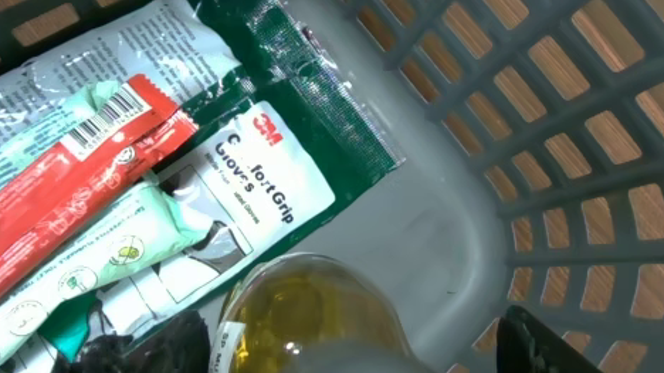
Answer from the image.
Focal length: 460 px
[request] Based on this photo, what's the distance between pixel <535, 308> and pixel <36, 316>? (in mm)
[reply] 196 millimeters
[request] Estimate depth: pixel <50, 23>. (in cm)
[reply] 19.0 centimeters
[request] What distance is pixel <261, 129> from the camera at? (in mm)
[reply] 212 millimeters
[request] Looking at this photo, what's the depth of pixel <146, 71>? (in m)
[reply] 0.201 meters
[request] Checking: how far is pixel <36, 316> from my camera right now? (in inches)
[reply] 6.5 inches
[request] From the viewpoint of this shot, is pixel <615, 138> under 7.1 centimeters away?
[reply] No
